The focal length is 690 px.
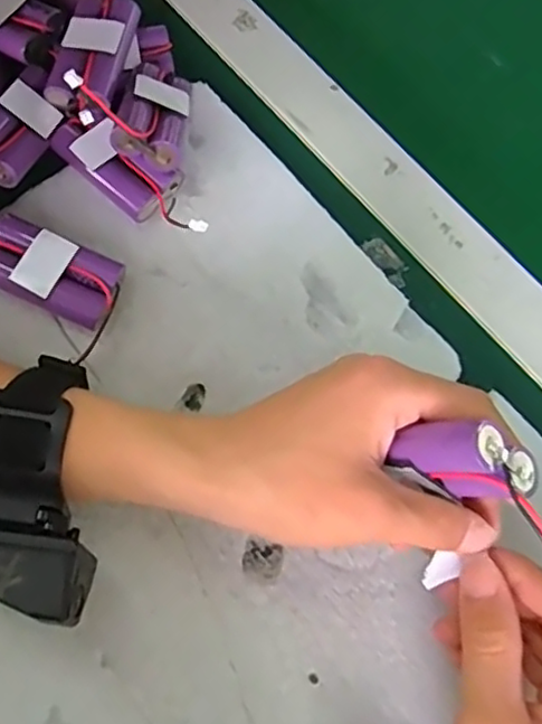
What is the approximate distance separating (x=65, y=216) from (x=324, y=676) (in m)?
0.24

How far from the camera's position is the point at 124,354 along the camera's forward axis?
0.33 metres

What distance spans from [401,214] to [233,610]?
0.21 meters

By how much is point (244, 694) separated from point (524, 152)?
0.53 meters

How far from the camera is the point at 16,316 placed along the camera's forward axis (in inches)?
12.83

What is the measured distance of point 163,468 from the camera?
0.27 m

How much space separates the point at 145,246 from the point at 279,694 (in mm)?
207

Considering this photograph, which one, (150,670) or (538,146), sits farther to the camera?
(538,146)

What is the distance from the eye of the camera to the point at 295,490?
0.27 m

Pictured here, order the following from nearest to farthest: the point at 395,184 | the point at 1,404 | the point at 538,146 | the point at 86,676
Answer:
the point at 1,404 < the point at 86,676 < the point at 395,184 < the point at 538,146

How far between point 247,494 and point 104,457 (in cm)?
5.6

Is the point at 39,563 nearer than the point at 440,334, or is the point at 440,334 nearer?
the point at 39,563

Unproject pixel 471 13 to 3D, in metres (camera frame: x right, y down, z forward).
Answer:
(0.179, -0.313, 0.606)

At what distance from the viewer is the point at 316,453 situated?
0.27 meters

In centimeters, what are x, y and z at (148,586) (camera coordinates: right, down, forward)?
(-5.5, 9.6, 31.8)

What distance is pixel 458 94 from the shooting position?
0.64 metres

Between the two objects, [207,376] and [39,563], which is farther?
[207,376]

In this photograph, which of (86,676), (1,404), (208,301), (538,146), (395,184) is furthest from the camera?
(538,146)

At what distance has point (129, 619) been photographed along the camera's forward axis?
12.41 inches

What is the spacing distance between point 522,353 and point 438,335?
4.8 centimetres

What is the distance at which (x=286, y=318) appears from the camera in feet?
1.15

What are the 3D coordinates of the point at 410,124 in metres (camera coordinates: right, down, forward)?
(0.131, -0.225, 0.648)

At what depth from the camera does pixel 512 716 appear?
27.0cm
